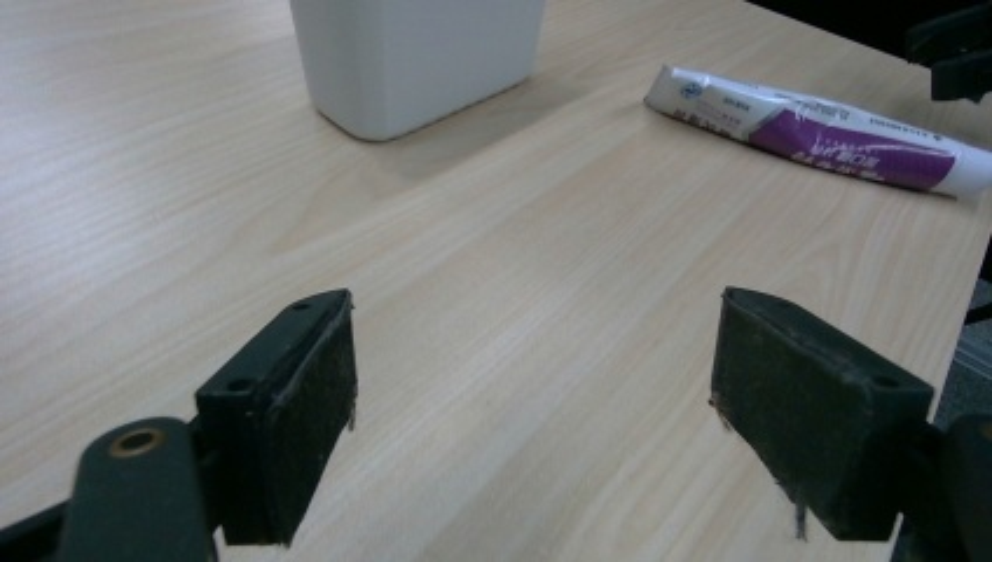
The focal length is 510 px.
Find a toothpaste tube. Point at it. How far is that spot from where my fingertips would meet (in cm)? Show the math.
Where the fingertips would meet: pixel (539, 314), depth ≈ 11.4 cm
Toothpaste tube: pixel (810, 129), depth ≈ 29.9 cm
Forward = object depth - fingertip depth = 29.9 - 11.4 = 18.5 cm
Right of the fingertips ≈ 17.7 cm
Down from the fingertips ≈ -9.7 cm
Distance = √(forward² + right² + down²) = √(18.5² + 17.7² + (-9.7)²) = 27.4 cm
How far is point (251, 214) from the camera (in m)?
0.232
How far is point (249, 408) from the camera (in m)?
0.063
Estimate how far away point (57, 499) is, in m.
0.147
